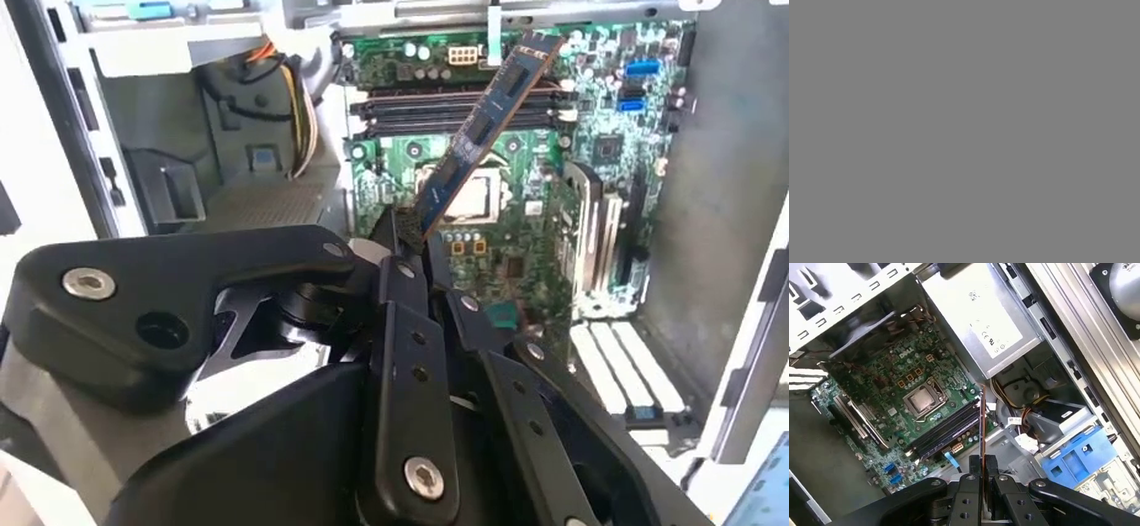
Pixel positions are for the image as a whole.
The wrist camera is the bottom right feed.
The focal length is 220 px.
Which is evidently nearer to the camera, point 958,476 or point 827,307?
point 958,476

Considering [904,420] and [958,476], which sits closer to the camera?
[958,476]

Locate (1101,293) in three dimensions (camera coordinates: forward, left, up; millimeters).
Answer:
(399, -255, 193)

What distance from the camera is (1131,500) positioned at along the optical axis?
259 mm

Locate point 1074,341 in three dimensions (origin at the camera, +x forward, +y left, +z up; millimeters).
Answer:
(233, -119, 60)

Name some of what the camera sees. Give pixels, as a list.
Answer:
- ram (982,422)

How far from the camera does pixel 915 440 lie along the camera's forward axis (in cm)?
38.4

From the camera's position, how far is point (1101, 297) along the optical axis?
401 mm

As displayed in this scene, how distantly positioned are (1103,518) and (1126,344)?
442mm

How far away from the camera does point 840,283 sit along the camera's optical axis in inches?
14.64

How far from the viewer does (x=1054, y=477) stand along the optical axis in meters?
0.246

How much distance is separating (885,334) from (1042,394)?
286mm

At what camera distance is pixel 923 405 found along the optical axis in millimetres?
382

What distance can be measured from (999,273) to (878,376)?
25.9 centimetres

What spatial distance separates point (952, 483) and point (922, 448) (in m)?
0.280

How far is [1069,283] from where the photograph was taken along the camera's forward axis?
0.397 metres

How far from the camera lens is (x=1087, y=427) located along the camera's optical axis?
0.252 meters
